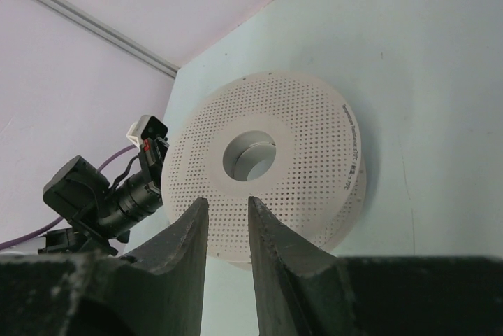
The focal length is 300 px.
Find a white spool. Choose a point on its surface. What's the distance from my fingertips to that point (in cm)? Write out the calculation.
Where the fingertips would meet: pixel (227, 204), depth ≈ 14.9 cm
White spool: pixel (274, 124), depth ≈ 28.5 cm
Forward = object depth − fingertip depth = 28.5 − 14.9 = 13.6 cm
Right of the fingertips ≈ 4.4 cm
Down from the fingertips ≈ -6.0 cm
Total distance = √(forward² + right² + down²) = √(13.6² + 4.4² + (-6.0)²) = 15.5 cm
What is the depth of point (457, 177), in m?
0.24
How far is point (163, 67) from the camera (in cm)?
93.0
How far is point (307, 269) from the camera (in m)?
0.07
